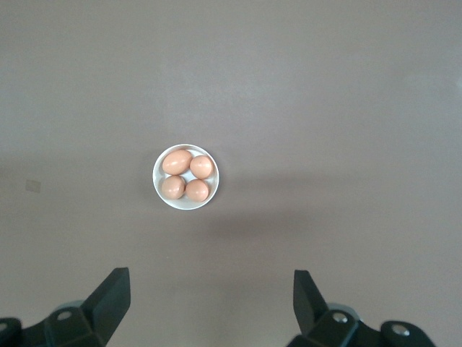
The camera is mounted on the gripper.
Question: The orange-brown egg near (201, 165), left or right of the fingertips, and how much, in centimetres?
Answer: Left 4.2 cm.

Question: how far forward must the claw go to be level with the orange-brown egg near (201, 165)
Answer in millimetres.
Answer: Approx. 338 mm.

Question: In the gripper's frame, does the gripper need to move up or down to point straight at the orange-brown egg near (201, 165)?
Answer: Up.

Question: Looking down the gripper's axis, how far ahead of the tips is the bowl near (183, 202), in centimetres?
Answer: Approx. 34.9 cm.

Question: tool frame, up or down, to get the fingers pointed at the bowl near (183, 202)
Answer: Down.

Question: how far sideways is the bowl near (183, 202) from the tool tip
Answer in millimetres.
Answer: Left 76 mm.

